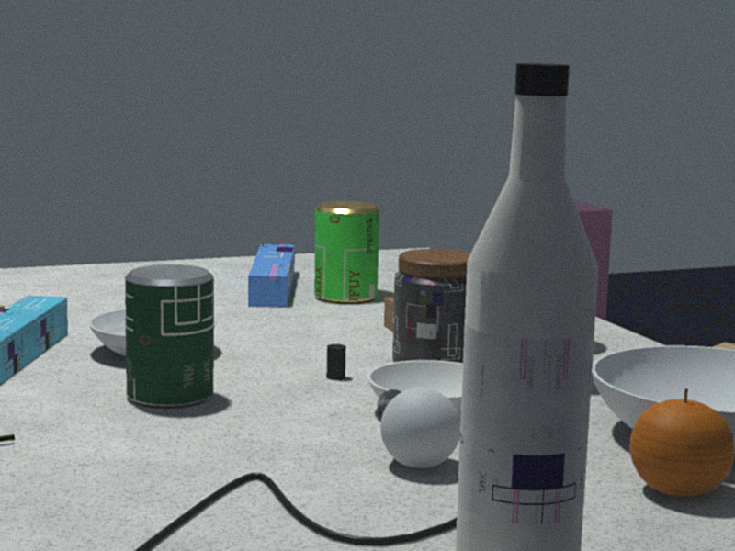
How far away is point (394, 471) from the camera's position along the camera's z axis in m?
0.94

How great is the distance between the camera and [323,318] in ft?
4.60

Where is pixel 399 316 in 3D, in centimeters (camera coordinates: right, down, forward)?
(2.9, 3.8, 119.2)

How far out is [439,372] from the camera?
1.12m

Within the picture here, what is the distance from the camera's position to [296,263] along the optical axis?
1707 mm

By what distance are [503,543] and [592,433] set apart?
30.5 centimetres

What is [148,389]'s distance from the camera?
1065 mm

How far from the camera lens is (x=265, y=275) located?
4.727 ft

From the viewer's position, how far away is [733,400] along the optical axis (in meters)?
1.08

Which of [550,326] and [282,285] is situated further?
[282,285]

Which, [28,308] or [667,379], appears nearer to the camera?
[667,379]

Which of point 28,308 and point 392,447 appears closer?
point 392,447

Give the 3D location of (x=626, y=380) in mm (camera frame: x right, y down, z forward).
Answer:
(218, 89, 1083)

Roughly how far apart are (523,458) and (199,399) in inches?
16.28

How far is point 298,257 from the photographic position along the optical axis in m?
1.75

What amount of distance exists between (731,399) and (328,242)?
0.53 meters

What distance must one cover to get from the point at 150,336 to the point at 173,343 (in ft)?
0.07

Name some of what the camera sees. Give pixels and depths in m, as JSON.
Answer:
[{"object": "jar", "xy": [430, 305], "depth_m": 1.169}, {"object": "bottle", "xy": [528, 343], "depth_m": 0.721}]
